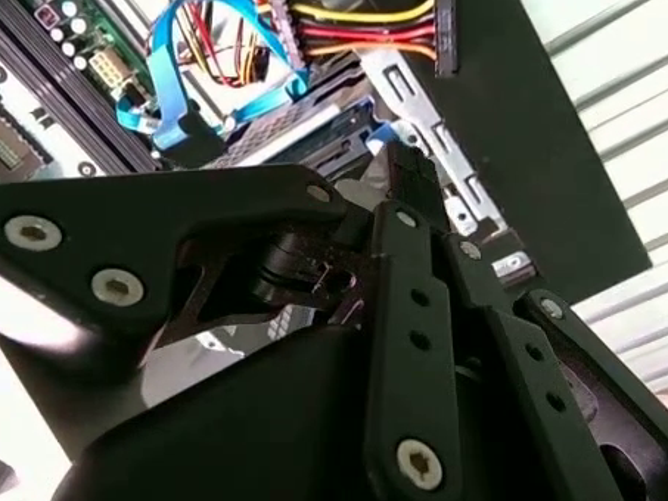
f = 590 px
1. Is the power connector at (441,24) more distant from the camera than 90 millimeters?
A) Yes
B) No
A)
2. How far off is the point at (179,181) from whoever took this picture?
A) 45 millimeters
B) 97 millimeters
B)
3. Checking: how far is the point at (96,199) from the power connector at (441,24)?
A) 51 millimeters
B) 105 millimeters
B)
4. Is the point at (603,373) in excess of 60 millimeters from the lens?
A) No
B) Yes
B)
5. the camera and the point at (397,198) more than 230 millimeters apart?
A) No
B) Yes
A)
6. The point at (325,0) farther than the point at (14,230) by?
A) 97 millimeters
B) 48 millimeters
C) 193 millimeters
A)
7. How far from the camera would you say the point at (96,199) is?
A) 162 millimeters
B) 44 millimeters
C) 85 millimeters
C)
